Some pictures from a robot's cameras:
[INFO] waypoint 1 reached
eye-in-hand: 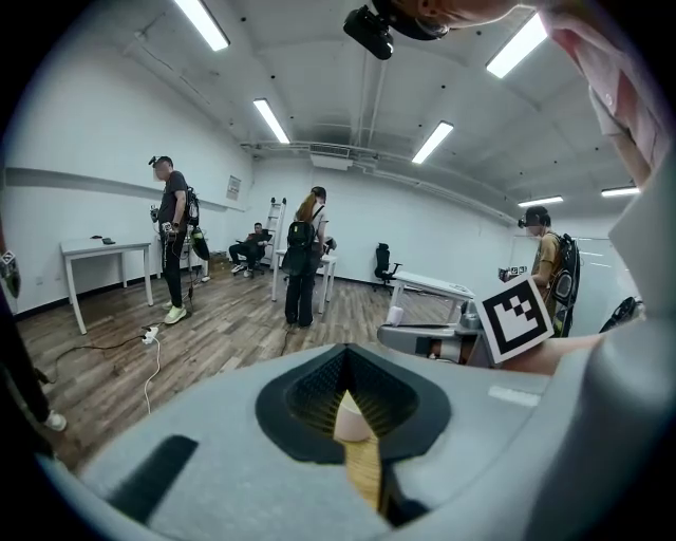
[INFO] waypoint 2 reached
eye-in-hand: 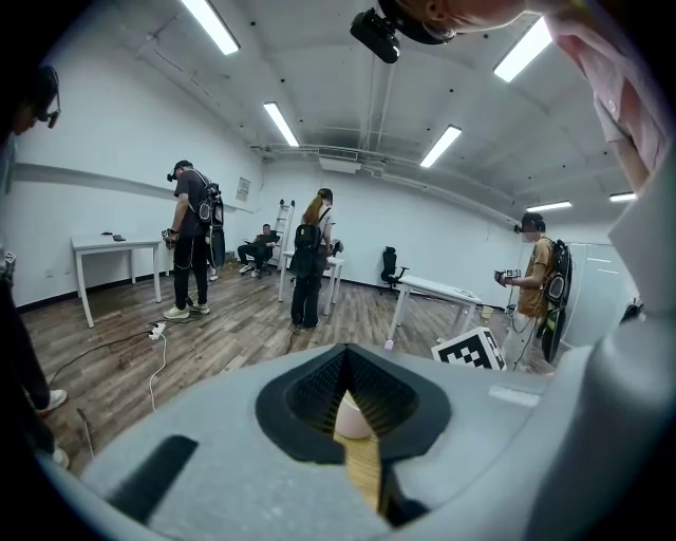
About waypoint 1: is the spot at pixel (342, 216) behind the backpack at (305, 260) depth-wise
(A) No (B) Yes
B
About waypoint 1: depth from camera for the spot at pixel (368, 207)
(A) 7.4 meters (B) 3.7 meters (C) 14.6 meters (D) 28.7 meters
B
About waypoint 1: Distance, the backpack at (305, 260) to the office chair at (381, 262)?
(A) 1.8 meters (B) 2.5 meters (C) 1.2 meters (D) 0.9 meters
B
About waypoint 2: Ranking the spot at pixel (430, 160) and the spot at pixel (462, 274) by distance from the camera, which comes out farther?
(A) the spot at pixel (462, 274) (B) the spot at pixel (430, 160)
A
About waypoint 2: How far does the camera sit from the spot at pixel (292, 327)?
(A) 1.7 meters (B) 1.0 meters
A
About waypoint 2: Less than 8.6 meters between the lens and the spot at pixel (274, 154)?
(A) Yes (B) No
A
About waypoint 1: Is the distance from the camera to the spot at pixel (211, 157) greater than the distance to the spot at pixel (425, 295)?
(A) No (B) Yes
A
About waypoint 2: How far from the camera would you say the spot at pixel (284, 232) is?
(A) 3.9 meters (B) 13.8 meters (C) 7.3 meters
A
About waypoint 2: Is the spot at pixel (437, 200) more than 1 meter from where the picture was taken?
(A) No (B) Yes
B
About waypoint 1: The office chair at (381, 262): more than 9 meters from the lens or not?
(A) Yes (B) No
B
